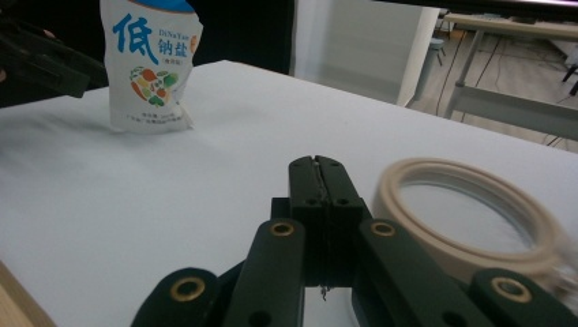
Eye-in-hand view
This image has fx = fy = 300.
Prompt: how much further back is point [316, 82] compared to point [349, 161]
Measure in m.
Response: 1.54 m

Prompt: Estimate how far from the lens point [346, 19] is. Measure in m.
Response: 1.63 m

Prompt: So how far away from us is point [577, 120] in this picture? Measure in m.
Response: 1.35 m

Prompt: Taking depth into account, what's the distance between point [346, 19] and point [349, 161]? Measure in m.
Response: 1.53 m

